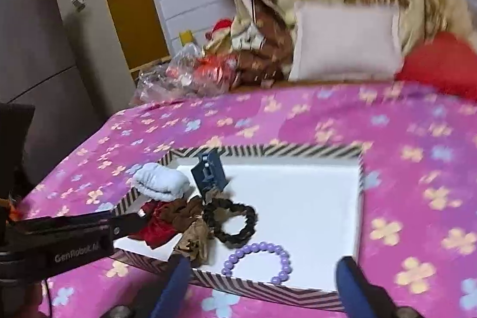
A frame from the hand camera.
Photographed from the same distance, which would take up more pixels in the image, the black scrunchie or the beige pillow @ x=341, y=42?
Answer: The beige pillow.
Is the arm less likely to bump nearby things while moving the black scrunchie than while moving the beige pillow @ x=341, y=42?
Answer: Yes.
